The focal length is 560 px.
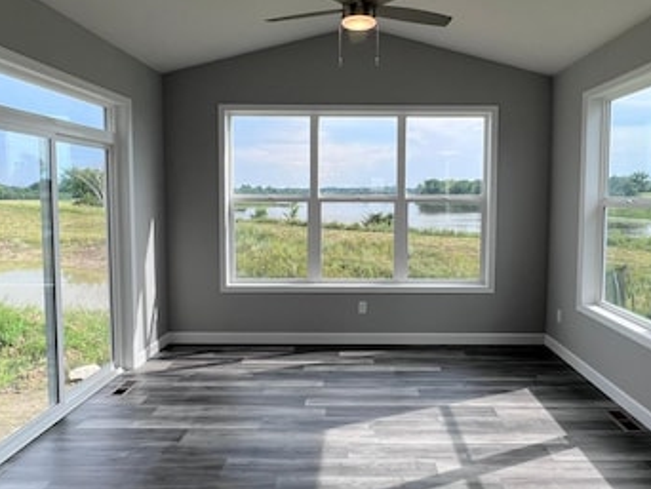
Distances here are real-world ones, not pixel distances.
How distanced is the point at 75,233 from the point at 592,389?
153 inches

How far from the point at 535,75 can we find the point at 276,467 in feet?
13.4

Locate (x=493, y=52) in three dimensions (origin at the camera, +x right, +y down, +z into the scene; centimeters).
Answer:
(149, -169, 471)

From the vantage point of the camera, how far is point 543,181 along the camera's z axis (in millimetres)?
5098

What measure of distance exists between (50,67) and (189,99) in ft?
6.25

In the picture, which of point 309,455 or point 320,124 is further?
point 320,124

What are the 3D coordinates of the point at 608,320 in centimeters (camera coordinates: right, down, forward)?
(205, 55, 392)

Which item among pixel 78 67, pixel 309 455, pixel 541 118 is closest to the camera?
pixel 309 455

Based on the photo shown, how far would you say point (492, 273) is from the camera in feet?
17.2

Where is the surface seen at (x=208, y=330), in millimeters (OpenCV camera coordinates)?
(-1098, 806, 5425)

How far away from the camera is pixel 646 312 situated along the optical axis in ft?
12.0

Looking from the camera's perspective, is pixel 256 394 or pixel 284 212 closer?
pixel 256 394

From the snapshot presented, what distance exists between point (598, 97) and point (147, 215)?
385cm

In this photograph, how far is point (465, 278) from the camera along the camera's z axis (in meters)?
5.35

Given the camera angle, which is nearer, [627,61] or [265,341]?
[627,61]

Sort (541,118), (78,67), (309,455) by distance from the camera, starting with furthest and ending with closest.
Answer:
(541,118), (78,67), (309,455)

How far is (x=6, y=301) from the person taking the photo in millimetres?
3228

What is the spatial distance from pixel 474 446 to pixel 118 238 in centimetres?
308

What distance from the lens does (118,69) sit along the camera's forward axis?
4.29m

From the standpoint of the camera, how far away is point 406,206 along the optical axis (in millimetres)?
5312

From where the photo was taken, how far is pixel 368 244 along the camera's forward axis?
17.7ft

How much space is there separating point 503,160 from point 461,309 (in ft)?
4.80

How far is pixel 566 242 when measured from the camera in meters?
4.71
